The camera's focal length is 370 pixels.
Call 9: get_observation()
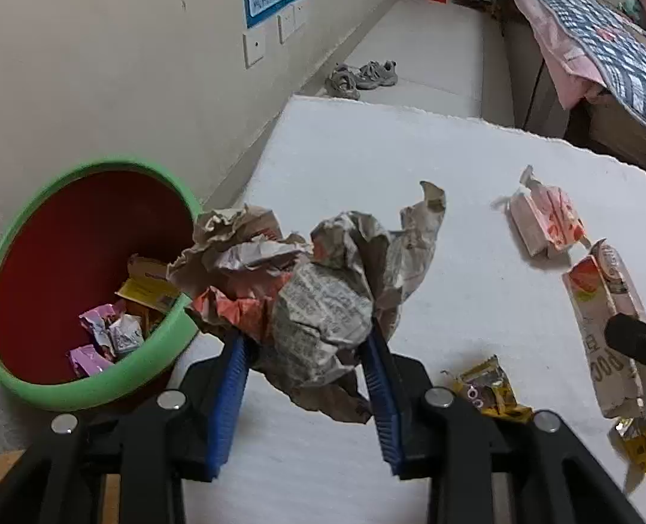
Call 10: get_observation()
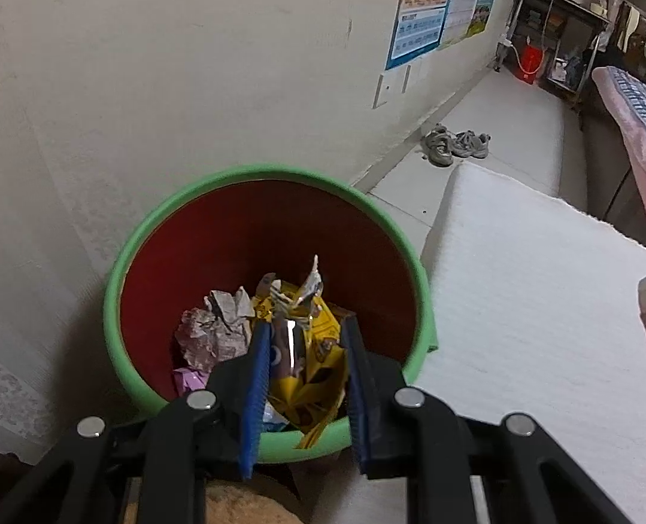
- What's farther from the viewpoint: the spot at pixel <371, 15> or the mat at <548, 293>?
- The spot at pixel <371, 15>
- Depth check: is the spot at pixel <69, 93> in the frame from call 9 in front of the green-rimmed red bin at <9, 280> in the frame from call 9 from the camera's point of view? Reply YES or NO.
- NO
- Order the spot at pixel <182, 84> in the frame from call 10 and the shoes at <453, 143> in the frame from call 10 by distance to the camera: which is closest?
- The spot at pixel <182, 84> in the frame from call 10
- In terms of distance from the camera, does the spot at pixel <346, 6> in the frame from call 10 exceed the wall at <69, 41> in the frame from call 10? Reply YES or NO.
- YES
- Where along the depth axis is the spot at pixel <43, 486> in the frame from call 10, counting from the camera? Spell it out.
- Forty-six millimetres
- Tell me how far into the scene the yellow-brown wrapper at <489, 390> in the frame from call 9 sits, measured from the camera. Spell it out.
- Two hundred fourteen millimetres
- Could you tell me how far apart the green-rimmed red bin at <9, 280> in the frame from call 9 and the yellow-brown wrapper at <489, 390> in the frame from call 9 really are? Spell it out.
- Four hundred thirty millimetres
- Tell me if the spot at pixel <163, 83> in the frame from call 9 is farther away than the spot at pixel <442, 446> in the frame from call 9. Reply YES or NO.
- YES
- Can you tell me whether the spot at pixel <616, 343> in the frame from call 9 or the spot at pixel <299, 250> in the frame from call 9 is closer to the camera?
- The spot at pixel <299, 250> in the frame from call 9
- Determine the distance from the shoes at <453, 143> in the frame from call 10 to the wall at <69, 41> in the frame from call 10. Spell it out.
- One thousand two hundred thirty-nine millimetres
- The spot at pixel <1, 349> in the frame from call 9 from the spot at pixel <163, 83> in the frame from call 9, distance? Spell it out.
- Four hundred ninety-five millimetres
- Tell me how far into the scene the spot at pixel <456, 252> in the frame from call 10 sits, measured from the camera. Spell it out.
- Three hundred thirty-one millimetres
